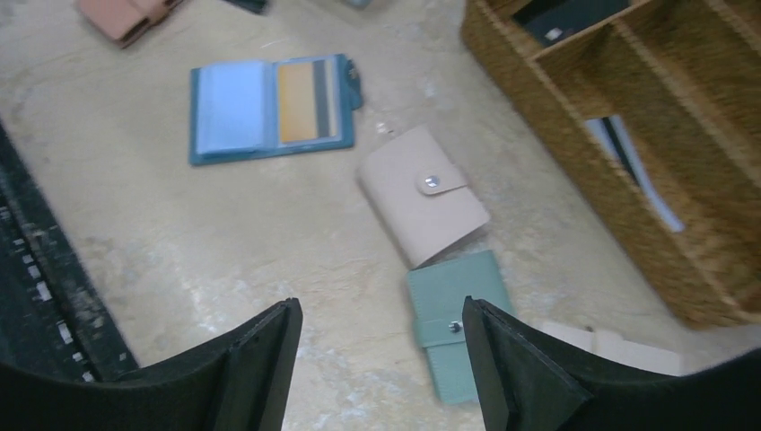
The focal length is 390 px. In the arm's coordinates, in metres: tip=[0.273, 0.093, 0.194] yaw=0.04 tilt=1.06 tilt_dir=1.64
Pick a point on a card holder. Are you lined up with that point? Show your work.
Card holder: at (270, 108)
Where the gripper would land if lowered vertically: (391, 335)
Error right in the image ≈ -0.117 m
Error up in the image ≈ 0.216 m
Image right, in the arm's axes = (cos(yaw), sin(yaw)) = (cos(0.04), sin(0.04)) = (0.999, 0.040)
Image up, in the arm's axes = (-sin(yaw), cos(yaw)) = (-0.040, 0.999)
Move = error right * image right + error up * image up = -0.117 * (0.999, 0.040) + 0.216 * (-0.040, 0.999) = (-0.126, 0.211) m
New position = tip + move = (0.273, 0.093) + (-0.126, 0.211) = (0.147, 0.304) m
Distance to move = sqrt((-0.126)^2 + 0.211^2) = 0.246 m
Lined up (within 0.02 m)? 0.246 >= 0.02, so no
